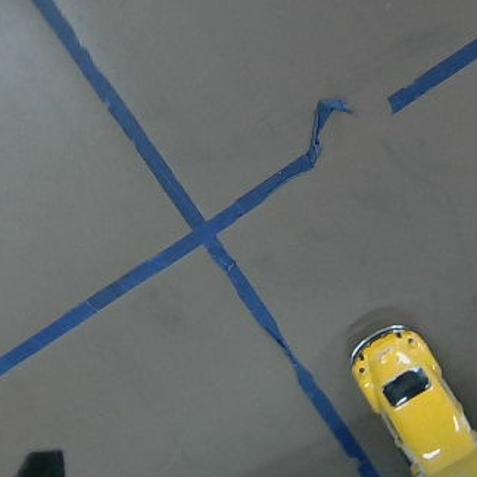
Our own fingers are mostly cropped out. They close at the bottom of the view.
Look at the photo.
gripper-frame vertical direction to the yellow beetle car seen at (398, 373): down
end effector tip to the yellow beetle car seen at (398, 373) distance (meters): 0.26
